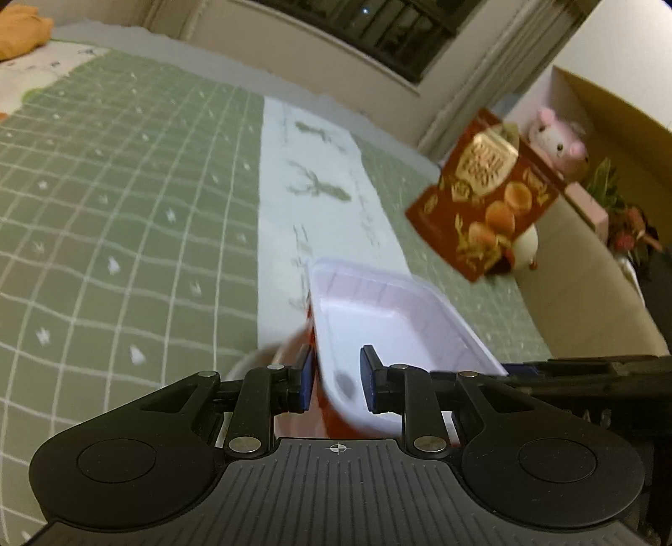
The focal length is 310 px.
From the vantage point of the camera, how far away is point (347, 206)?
61.4cm

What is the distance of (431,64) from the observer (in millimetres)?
1697

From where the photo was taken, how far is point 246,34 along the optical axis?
143.7 centimetres

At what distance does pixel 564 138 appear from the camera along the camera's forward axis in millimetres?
1054

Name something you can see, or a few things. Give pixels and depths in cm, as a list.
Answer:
- red quail-egg snack bag (482,193): 64.3 cm
- pink plush toy (554,139): 109.2 cm

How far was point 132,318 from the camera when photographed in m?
0.247

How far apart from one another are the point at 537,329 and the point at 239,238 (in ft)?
2.788

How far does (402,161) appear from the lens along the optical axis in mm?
1049

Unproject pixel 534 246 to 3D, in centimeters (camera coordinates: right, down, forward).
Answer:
(56.1, -8.6, 76.4)

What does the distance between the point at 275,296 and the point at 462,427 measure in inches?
12.36

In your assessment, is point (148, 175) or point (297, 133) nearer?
point (148, 175)

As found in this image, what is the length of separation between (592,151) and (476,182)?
1.129m

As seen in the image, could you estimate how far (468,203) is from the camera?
660 millimetres

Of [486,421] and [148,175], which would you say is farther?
[148,175]

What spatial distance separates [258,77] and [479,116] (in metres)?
0.747

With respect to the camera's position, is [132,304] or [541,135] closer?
[132,304]

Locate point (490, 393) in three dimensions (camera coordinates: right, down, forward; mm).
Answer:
(45, 34, 81)

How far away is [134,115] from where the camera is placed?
0.428m
